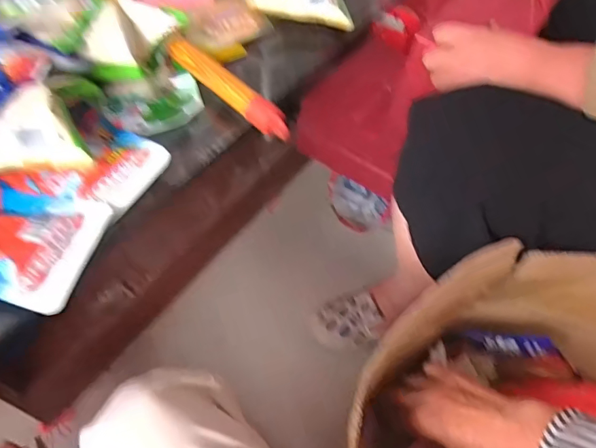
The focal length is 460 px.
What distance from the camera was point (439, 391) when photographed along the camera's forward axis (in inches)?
17.25

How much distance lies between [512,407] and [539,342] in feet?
0.571

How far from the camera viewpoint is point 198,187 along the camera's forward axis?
839 millimetres

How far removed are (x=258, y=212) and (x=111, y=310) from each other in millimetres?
323

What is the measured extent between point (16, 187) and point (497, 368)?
0.655 meters

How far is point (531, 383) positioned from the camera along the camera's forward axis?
2.154 ft

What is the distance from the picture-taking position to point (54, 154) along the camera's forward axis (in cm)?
36.5

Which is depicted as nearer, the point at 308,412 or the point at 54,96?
the point at 54,96

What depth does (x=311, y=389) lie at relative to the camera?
79.3 cm

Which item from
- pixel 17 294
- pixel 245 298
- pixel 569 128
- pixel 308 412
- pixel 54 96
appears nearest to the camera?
pixel 17 294

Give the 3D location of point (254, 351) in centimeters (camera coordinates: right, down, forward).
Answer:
(-7.9, 23.2, 84.0)

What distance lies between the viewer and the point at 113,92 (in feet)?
1.529

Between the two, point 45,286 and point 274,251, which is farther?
point 274,251

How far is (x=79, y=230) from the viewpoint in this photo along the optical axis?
0.364 m

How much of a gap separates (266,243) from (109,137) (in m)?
0.503

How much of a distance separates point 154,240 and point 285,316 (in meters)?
0.272

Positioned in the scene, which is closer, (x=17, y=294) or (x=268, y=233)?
(x=17, y=294)

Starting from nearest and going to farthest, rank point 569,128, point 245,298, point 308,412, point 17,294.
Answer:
point 17,294
point 569,128
point 308,412
point 245,298

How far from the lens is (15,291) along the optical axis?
33.1 centimetres

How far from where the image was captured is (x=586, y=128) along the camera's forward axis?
48.1cm

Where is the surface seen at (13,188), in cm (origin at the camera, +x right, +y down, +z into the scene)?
(-24.2, -3.0, 39.2)

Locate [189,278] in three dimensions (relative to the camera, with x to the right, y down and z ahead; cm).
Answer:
(-19.7, 9.8, 84.1)

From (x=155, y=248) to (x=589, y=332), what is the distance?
2.119 ft
